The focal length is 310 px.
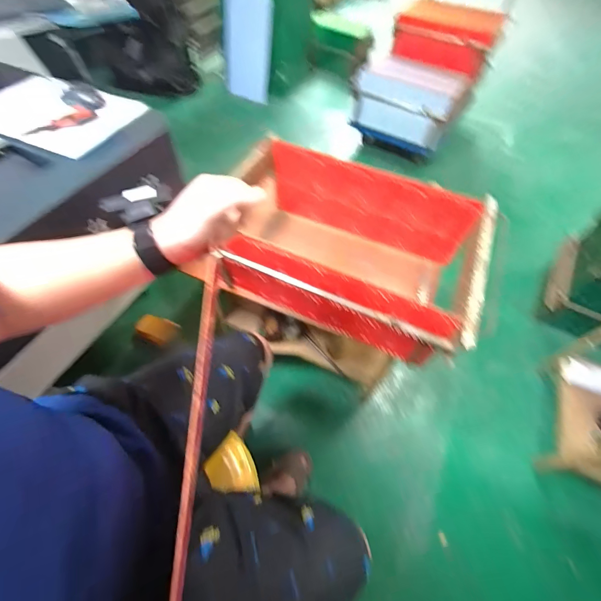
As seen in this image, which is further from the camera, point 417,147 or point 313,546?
point 417,147

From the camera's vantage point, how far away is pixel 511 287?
4.869ft

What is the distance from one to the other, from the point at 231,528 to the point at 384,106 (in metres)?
2.053

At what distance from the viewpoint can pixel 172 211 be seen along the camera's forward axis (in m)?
0.332

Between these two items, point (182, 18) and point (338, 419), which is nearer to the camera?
point (338, 419)

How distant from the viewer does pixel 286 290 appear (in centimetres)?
71.9

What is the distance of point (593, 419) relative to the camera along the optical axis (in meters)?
0.976

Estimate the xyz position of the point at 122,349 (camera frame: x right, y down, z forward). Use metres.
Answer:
(-0.735, 0.203, 1.287)

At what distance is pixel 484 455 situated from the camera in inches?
46.77

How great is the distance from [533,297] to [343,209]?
109.8cm

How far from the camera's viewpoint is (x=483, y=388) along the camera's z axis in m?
1.285

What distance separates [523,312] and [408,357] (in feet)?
3.437

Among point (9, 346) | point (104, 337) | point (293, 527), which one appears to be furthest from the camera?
point (104, 337)

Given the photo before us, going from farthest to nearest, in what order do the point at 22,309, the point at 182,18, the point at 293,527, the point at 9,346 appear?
the point at 182,18 > the point at 9,346 > the point at 293,527 > the point at 22,309

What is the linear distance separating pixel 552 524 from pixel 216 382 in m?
1.217

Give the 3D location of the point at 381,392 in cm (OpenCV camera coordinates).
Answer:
(31.4, 35.5, 121.0)

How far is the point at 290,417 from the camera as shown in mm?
1121

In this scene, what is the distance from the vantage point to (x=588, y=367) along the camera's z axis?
1.062 m

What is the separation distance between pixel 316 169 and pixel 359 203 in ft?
0.479

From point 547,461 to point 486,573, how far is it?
0.390m

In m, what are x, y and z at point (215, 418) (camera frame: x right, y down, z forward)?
(-0.161, 0.222, 0.588)

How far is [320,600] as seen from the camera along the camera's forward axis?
0.450 metres

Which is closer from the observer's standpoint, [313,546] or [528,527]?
[313,546]
